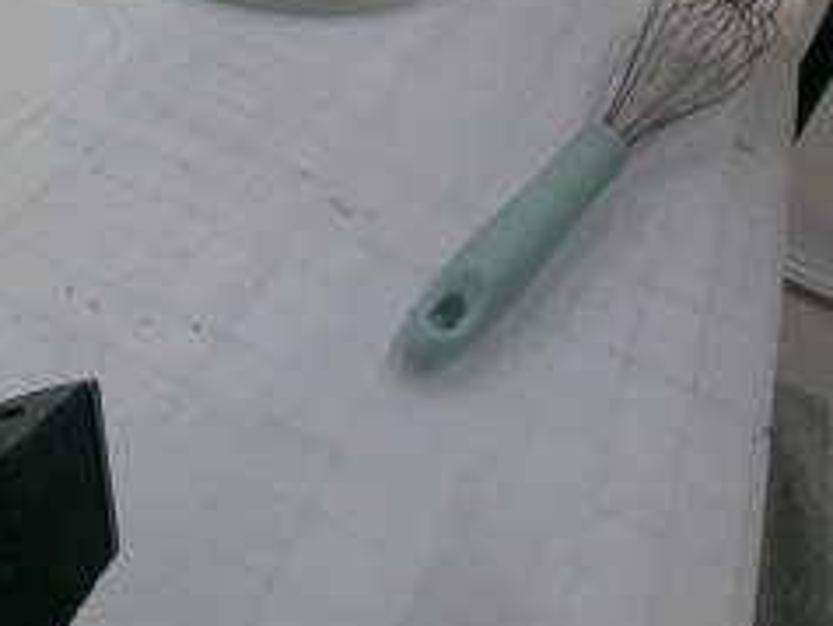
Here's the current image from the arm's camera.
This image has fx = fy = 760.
Q: To slide the pale green handle until it touches the whisk, which way, right or left, must the pale green handle be pushed as seen in the image?
A: right
Q: The whisk would vanish from the frame earliest under a pan in which direction, left or right?
A: left
Q: Sweeping upward from the bottom border of the picture, would the pale green handle be reached after the whisk?
A: no
